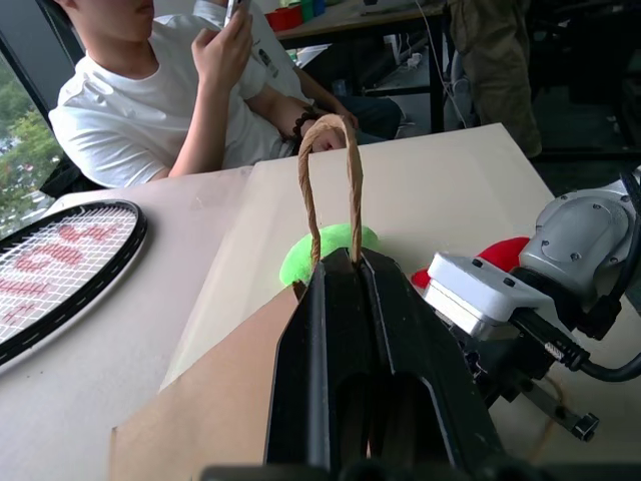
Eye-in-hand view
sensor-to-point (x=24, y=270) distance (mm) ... 466
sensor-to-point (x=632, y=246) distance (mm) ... 206
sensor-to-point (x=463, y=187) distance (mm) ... 439
